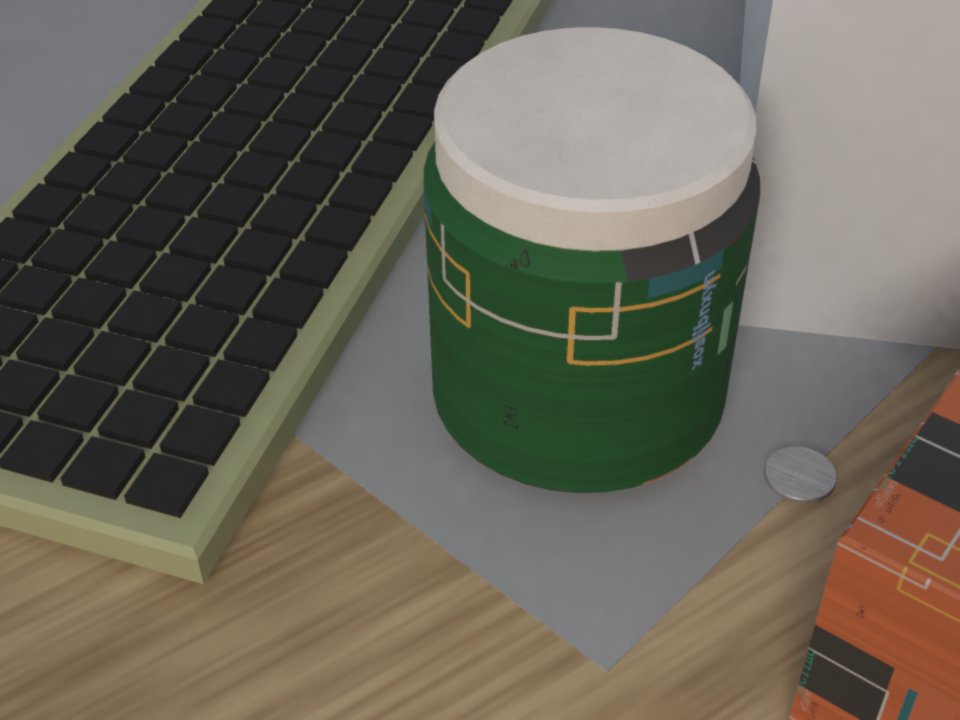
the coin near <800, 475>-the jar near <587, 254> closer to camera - the jar
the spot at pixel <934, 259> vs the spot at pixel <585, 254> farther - the spot at pixel <934, 259>
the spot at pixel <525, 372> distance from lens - 13.5 inches
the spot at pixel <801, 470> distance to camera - 14.9 inches
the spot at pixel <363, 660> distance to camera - 13.3 inches
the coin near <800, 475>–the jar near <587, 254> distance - 4.1 inches
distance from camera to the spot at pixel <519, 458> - 14.4 inches
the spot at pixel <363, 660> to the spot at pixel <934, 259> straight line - 7.8 inches
